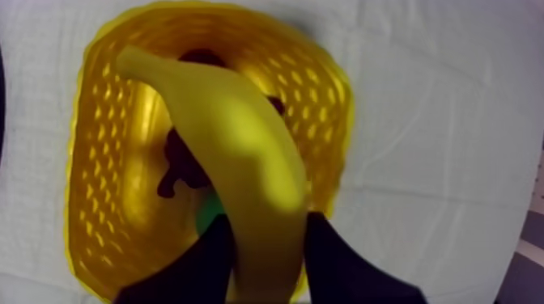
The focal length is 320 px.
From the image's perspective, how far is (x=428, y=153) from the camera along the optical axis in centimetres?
35.8

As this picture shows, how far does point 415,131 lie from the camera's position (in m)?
0.347

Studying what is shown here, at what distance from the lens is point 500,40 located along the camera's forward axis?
37.2cm

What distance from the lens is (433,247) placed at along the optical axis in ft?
1.290

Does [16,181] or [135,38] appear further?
[16,181]

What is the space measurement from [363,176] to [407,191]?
7.0 cm

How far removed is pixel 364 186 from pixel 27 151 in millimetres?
356

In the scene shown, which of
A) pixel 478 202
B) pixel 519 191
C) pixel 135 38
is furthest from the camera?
pixel 519 191

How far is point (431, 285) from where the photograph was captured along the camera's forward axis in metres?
0.410

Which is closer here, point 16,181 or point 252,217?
point 252,217

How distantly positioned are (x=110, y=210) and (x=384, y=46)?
314 mm

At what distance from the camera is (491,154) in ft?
1.315

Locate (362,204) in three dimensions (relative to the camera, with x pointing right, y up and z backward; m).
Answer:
(0.091, -0.058, -0.342)

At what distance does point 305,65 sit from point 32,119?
0.842ft

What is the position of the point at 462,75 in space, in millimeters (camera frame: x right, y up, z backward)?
(240, 103, -357)

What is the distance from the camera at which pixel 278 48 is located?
21.8cm

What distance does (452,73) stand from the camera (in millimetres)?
350
